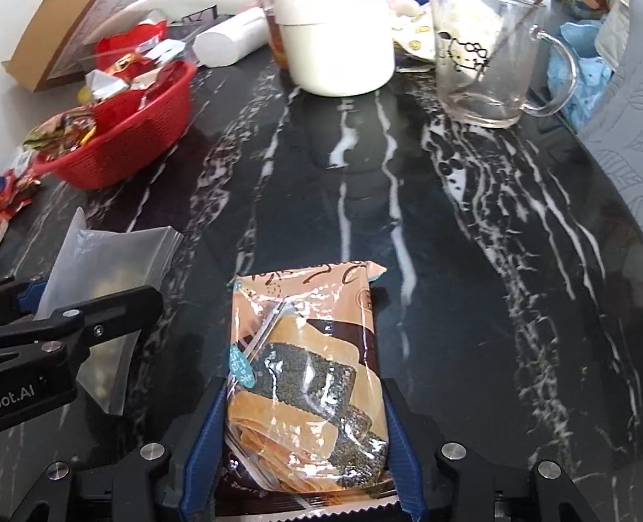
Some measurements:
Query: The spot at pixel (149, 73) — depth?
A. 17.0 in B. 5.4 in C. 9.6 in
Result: C
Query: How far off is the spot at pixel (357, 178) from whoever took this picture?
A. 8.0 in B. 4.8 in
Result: A
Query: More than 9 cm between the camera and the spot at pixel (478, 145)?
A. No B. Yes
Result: B
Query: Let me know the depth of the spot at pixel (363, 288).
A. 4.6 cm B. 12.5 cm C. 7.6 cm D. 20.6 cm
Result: B
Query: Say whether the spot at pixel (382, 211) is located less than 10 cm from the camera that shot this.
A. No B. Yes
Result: A
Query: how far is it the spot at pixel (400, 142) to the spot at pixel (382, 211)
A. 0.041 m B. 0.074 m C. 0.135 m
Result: B
